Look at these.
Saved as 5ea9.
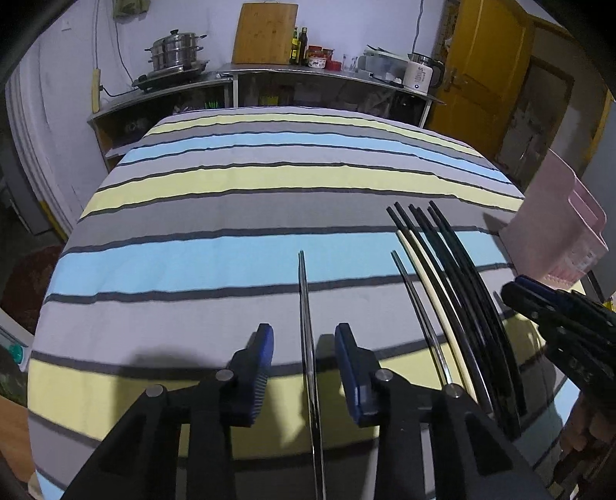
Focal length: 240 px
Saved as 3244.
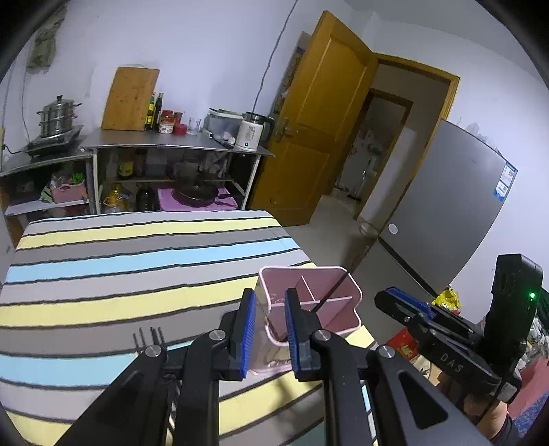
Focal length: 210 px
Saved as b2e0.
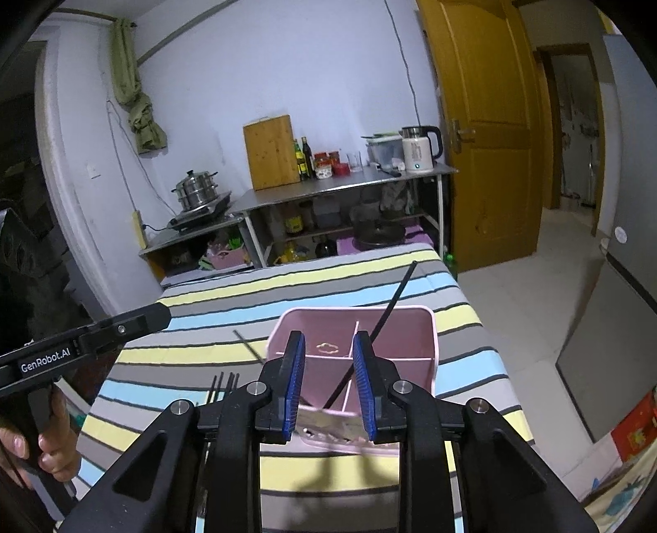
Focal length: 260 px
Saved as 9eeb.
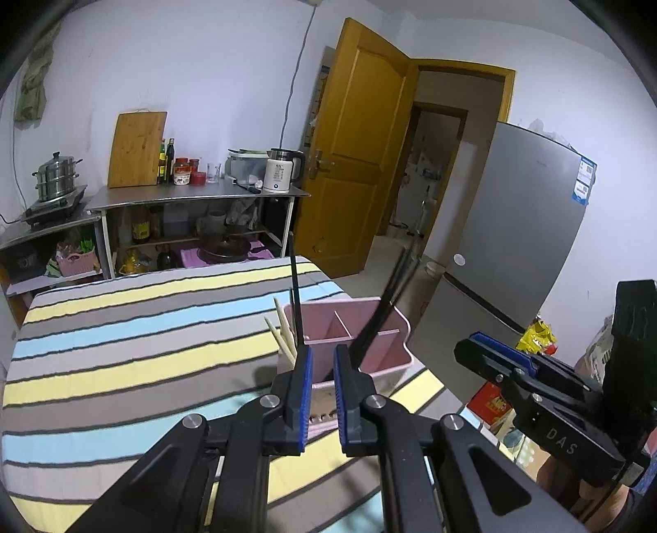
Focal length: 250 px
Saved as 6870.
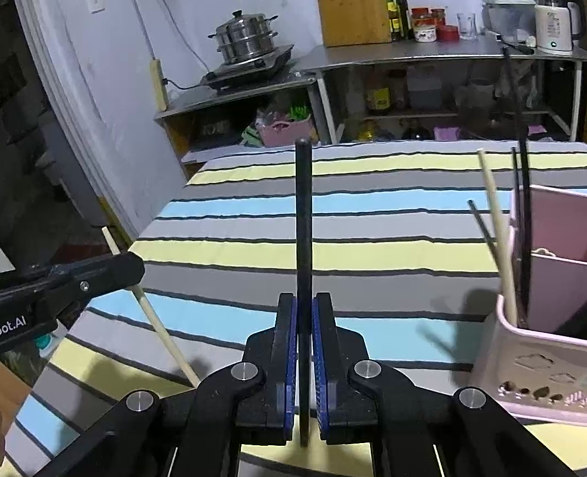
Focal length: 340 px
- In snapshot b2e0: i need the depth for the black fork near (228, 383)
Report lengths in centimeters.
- The depth is 34.6cm.
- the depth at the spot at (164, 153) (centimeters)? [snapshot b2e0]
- The camera is 139.1cm from the spot at (164, 153).
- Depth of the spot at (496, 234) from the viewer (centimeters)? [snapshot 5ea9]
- It's about 22.3cm away.
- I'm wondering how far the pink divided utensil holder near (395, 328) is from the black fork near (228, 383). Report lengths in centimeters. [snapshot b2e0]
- They're about 27.5cm apart.
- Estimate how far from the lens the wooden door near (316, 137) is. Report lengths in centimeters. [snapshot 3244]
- The wooden door near (316, 137) sits about 155.5cm away.
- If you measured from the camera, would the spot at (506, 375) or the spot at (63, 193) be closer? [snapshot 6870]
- Pretty sure it's the spot at (506, 375).
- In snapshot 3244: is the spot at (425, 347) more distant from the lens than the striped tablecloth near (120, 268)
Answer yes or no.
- No.
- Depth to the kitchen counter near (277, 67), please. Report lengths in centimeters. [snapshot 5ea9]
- Roughly 80.7cm from the viewpoint.
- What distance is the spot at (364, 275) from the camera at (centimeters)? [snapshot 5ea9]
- The depth is 16.3cm.
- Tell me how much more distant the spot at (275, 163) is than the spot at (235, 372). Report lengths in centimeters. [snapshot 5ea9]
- Depth difference is 15.8cm.
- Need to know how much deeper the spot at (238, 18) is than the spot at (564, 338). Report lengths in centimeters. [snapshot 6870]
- Close to 102.2cm.
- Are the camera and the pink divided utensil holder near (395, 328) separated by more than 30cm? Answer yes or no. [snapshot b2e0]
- No.
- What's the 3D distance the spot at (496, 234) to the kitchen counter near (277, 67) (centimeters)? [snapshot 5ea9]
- The distance is about 113.8cm.
